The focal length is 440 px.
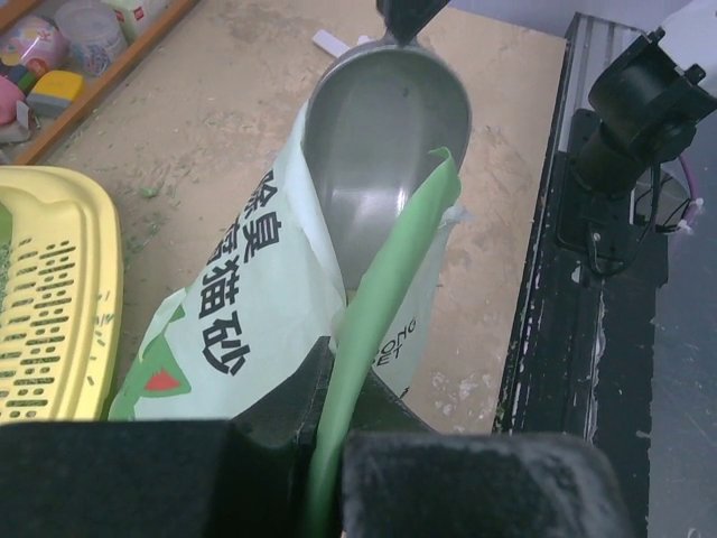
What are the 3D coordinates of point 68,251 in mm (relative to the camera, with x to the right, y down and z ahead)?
(-207, -15, 302)

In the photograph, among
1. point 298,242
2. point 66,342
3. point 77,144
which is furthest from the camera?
point 77,144

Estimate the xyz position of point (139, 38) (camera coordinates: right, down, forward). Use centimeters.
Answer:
(-26.5, -27.5, 50.7)

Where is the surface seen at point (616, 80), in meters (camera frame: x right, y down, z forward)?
(0.214, -0.163, 0.365)

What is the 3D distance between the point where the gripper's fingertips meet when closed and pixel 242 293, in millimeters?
72

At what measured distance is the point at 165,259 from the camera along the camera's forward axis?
0.405 meters

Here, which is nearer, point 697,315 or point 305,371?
point 305,371

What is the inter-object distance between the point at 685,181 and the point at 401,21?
1.503 feet

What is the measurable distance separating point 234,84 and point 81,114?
0.550 feet

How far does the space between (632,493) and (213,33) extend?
66.2cm

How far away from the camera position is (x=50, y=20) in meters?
0.473

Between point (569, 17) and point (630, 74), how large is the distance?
33.9 cm

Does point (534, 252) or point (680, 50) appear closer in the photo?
point (680, 50)

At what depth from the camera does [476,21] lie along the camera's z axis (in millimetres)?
602

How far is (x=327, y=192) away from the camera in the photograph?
23.1 cm

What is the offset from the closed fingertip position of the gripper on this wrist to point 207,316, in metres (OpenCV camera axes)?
(-0.067, -0.004, 0.061)

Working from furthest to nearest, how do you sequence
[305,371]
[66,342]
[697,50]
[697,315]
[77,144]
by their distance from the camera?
[77,144]
[697,315]
[697,50]
[66,342]
[305,371]

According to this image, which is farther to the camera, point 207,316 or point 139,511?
point 207,316

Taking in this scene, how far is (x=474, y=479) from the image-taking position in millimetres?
31

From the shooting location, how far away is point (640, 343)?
38.7cm

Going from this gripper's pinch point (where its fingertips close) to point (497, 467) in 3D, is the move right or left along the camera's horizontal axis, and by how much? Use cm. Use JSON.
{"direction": "right", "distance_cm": 1.8}

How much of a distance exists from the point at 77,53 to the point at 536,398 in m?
0.594

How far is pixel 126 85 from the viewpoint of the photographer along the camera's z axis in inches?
19.74

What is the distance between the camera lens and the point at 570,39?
60.6 centimetres

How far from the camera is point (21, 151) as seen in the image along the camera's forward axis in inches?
17.48

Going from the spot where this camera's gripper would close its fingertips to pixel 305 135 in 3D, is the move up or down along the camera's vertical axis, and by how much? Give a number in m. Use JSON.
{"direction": "up", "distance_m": 0.090}

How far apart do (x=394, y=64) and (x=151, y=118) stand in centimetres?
39.2
